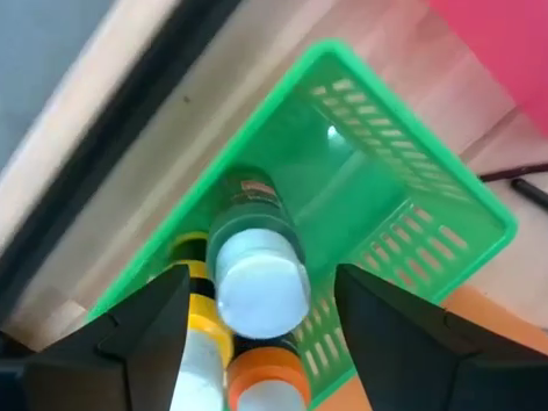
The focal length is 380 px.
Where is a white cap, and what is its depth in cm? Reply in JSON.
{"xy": [259, 268], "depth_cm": 10.4}
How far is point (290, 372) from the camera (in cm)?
14.7
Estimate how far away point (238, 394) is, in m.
0.144
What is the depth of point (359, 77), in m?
0.127
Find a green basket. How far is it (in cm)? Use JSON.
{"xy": [394, 210], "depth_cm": 20.2}
